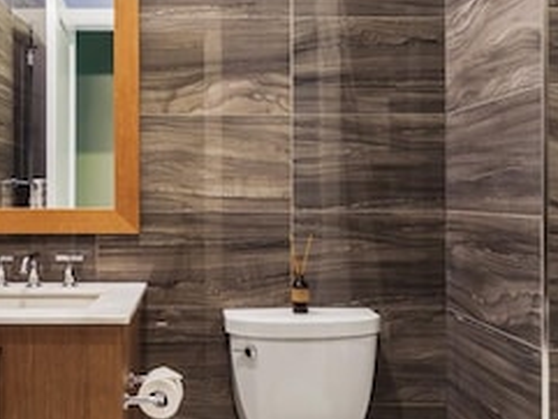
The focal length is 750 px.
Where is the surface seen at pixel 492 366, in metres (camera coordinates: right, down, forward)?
(0.55, 0.41, 2.07)

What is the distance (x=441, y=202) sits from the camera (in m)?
2.44

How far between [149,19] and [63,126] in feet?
1.40

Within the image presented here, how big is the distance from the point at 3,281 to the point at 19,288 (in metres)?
0.06

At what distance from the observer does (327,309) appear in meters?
2.36

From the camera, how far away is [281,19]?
7.78 ft

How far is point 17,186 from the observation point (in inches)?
88.7

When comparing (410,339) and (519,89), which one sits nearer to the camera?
(519,89)

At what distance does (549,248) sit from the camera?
1785 millimetres

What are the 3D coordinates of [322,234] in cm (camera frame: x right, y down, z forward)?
(13, 8, 239)

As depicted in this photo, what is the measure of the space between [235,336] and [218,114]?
2.28ft

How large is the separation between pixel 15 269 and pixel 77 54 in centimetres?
70

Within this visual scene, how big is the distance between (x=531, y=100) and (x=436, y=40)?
0.66 meters

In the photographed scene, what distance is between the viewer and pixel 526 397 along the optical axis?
1858 millimetres

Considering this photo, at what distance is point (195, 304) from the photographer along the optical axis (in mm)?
2335

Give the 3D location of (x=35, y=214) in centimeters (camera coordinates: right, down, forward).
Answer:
(-76, 1, 225)

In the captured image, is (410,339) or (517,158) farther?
(410,339)

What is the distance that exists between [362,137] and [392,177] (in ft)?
0.51

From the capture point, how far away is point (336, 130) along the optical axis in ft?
7.87

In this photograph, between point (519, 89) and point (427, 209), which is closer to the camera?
point (519, 89)

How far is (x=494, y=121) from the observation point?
6.74 ft
